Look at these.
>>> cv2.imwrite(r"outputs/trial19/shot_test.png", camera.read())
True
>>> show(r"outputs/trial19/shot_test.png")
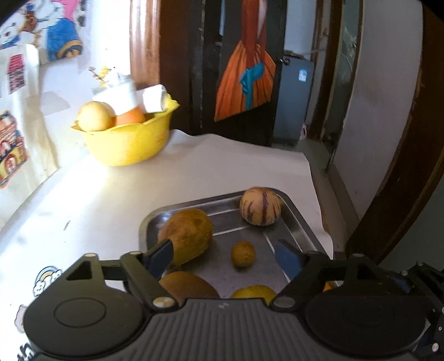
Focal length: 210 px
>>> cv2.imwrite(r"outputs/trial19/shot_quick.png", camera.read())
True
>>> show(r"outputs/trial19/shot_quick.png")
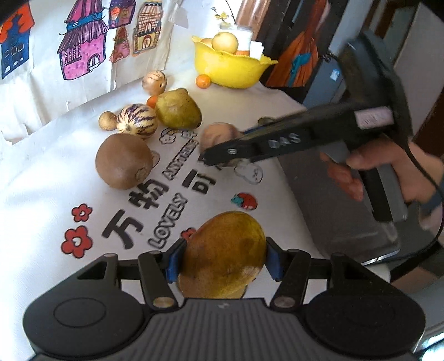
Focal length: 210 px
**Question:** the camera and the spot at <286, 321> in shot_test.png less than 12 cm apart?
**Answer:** Yes.

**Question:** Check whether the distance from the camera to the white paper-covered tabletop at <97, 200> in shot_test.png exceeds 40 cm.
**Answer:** No.

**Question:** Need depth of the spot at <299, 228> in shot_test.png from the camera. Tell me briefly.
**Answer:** 24.3 cm.

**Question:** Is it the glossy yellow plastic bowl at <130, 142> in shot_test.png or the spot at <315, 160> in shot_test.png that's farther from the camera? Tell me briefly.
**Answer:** The spot at <315, 160> in shot_test.png is more distant.

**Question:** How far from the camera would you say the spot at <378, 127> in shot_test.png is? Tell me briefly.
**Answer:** Roughly 83.5 cm from the viewpoint.

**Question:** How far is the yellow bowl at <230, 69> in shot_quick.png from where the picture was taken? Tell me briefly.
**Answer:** Maybe 39.6 cm.

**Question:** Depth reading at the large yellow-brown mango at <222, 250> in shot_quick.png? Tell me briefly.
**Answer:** 11.4 cm, roughly.

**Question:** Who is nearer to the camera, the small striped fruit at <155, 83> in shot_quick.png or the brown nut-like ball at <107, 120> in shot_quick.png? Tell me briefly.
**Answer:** The brown nut-like ball is nearer the lens.

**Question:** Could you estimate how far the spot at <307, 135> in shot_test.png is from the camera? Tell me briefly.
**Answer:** The camera is 214.5 cm from the spot at <307, 135> in shot_test.png.

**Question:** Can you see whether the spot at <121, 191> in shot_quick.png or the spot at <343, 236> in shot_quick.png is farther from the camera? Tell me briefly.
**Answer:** The spot at <343, 236> in shot_quick.png, I'd say.

